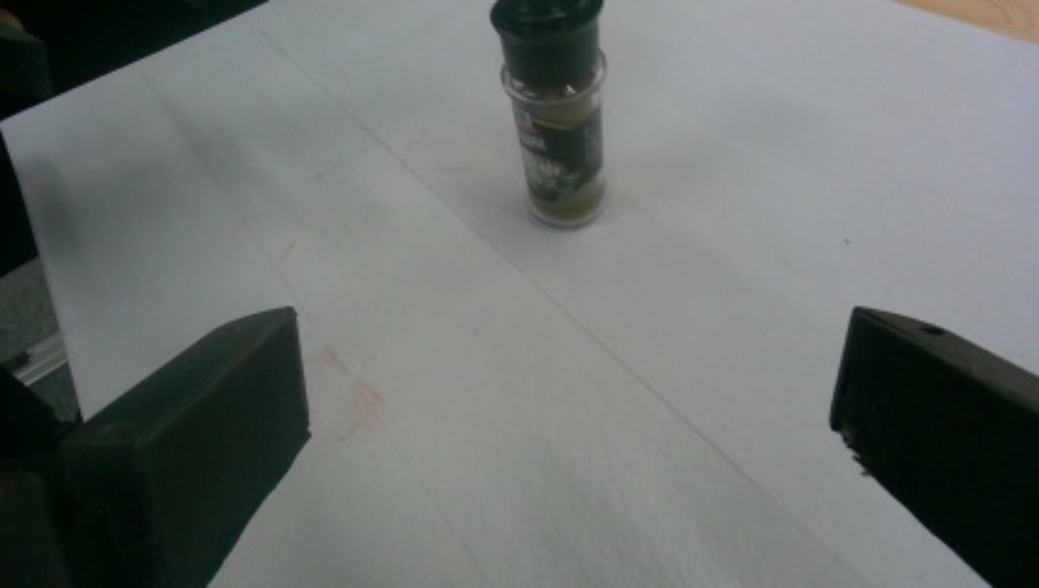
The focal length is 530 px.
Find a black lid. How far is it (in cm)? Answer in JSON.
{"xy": [547, 30], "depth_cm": 18.3}
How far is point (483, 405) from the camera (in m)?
0.219
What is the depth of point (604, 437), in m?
0.204
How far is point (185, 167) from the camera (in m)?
0.339
